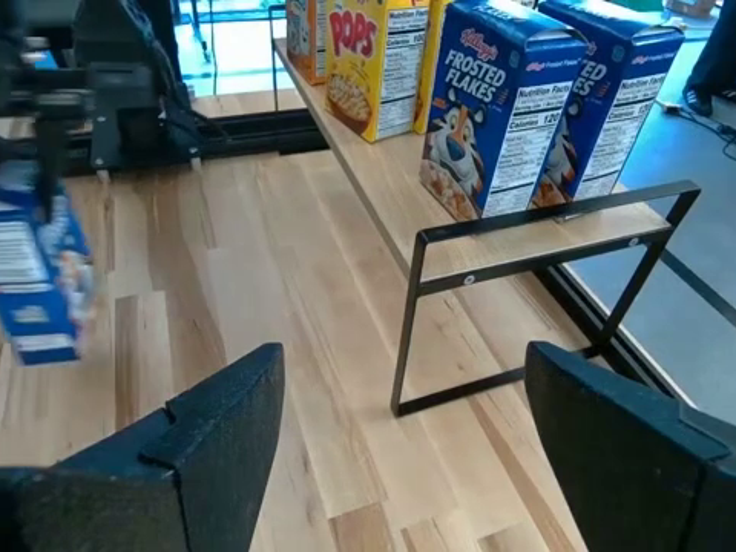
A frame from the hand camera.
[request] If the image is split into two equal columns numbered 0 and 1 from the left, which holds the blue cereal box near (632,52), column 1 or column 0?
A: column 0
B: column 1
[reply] B: column 1
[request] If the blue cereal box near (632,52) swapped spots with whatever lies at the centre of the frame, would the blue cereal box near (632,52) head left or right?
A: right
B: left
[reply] B: left
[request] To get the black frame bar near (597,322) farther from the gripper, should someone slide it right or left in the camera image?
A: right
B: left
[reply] A: right
